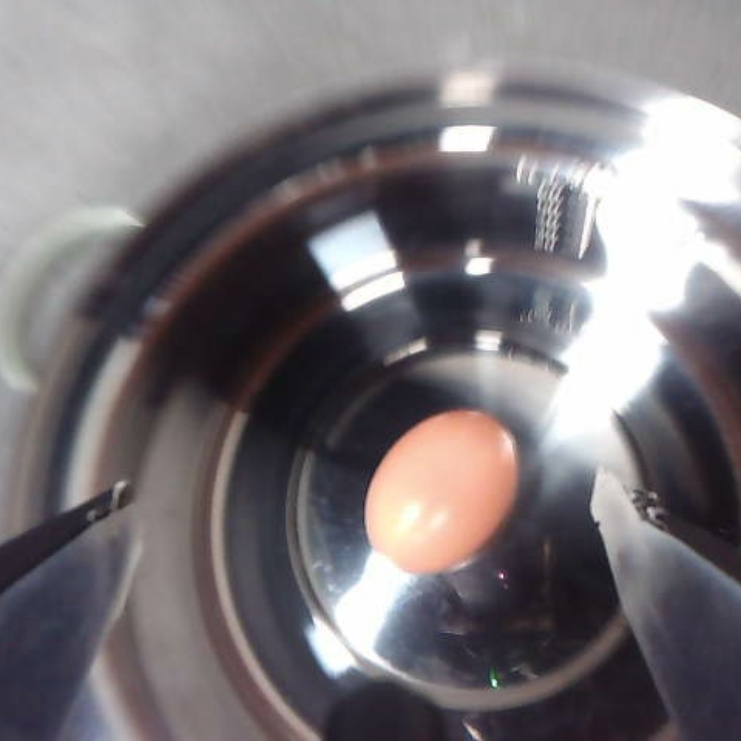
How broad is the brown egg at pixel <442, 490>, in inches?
1.6 in.
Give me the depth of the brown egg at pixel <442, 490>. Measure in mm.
210 mm.
